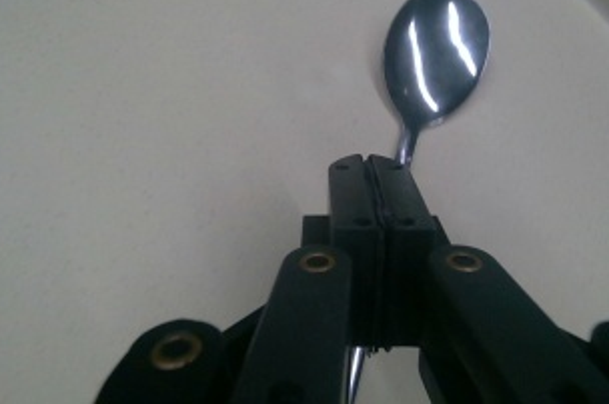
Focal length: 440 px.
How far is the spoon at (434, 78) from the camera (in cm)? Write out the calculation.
Physical size ≈ 3.3 cm
Edges: (382, 62), (472, 91)
Size in the image = √((472 - 382)² + (91 - 62)²) = 95 px
Depth = focal length × physical size / size in the image = 440 × 3.3 / 95 = 15.3 cm
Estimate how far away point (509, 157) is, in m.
0.147
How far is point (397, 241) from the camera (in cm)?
7.7
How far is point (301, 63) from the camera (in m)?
0.156
